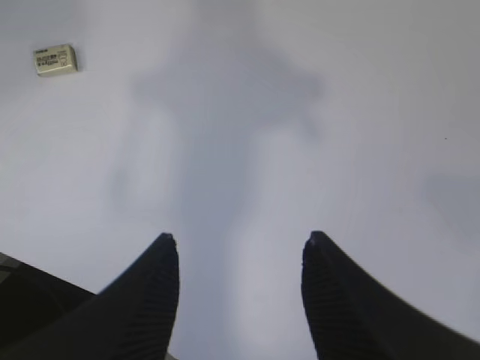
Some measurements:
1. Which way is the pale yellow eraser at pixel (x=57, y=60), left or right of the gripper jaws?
Left.
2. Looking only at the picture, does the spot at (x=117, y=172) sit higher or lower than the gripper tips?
Higher.
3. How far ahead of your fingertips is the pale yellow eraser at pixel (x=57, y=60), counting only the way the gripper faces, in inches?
About 9.3 in.
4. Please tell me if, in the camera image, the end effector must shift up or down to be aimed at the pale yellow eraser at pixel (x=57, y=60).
Up.
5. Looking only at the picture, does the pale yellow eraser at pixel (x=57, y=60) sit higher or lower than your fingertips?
Higher.
